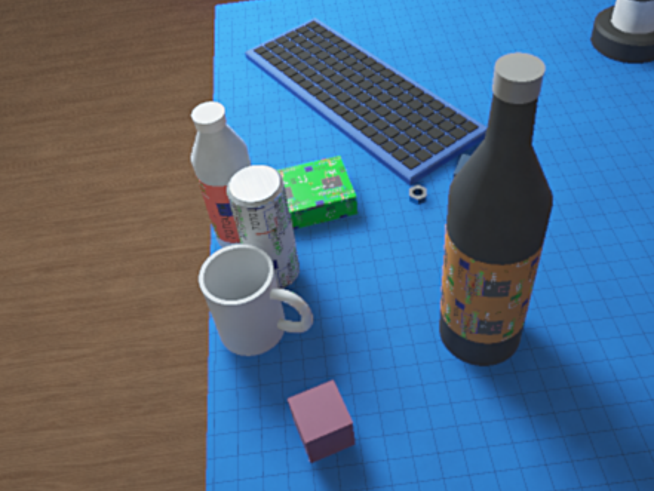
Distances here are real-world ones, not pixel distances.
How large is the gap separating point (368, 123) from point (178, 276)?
38.11 inches

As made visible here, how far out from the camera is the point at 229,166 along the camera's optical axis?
63.1 cm

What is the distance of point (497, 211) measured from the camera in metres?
0.463

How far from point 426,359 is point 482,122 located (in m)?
0.347

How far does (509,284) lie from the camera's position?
1.693 feet

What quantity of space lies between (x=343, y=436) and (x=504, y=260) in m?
0.199

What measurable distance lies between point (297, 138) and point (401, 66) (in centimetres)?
20.0

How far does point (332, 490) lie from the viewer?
553mm

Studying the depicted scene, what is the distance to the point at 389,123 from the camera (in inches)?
32.01

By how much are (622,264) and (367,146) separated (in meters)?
0.312

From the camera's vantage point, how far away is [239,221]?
24.01 inches

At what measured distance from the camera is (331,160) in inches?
29.93

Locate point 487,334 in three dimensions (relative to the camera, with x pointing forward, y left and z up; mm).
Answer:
(571, -137, -75)

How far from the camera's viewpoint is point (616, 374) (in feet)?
1.957

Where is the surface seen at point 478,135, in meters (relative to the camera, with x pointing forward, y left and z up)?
(0.791, -0.183, 0.133)

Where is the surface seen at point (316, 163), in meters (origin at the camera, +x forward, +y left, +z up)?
(0.759, 0.012, 0.095)

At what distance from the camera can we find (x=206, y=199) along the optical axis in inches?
26.40
